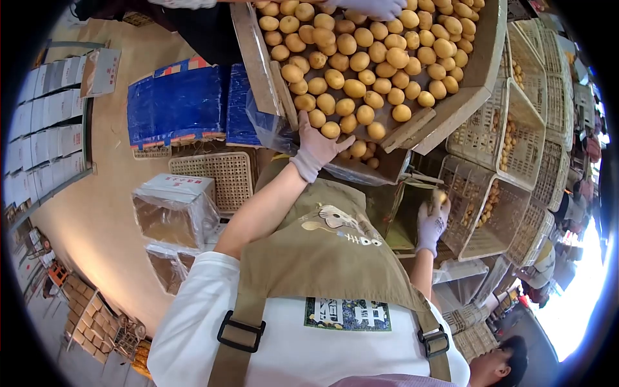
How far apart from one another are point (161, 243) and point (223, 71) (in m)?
0.91

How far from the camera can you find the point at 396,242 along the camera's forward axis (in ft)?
2.61

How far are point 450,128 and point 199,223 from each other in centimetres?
96.5

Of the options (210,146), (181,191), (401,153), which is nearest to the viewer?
(401,153)

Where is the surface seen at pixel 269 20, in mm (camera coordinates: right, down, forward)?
(-80, -343, 277)

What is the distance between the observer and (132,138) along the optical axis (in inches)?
30.06

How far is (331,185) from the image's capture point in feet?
1.64

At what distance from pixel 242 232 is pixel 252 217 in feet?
0.10

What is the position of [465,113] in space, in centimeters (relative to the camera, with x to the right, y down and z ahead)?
(35.1, -18.2, 32.1)

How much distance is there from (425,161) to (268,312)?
3.269ft

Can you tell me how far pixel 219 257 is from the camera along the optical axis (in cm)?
24.5

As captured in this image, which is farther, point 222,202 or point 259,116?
point 222,202

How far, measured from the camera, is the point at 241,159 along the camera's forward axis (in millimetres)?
1006

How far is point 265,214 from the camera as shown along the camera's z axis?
329 millimetres

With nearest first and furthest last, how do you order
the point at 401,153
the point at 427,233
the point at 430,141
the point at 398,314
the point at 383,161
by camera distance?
the point at 398,314
the point at 430,141
the point at 427,233
the point at 401,153
the point at 383,161

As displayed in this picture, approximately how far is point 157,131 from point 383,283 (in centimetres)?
110.6

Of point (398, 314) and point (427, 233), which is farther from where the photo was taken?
point (427, 233)

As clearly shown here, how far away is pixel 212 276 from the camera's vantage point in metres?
0.21

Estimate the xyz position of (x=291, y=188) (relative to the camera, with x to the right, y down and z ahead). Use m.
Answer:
(-0.035, -0.009, 0.375)

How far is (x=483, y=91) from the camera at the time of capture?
0.28m

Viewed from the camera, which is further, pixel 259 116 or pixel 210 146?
pixel 210 146

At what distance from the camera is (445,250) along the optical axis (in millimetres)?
803

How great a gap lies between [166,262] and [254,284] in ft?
3.72
